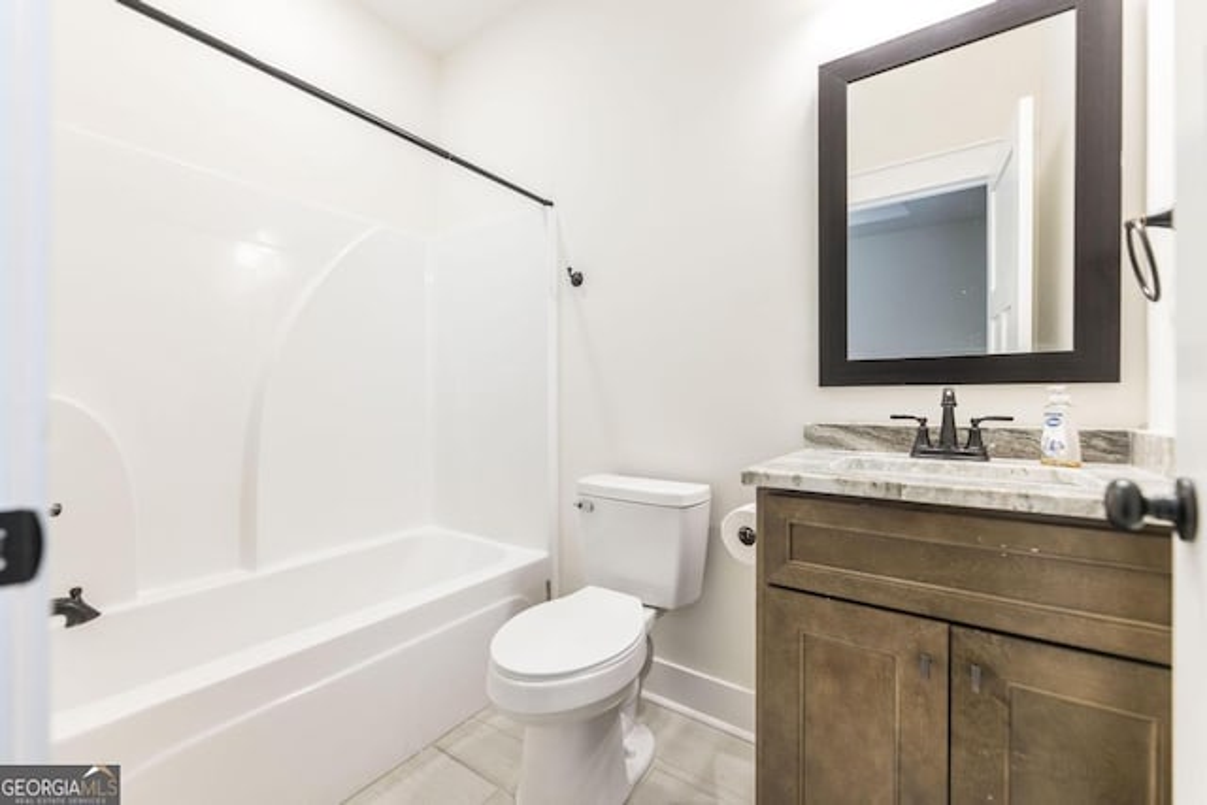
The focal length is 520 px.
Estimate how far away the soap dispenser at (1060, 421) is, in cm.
114.2
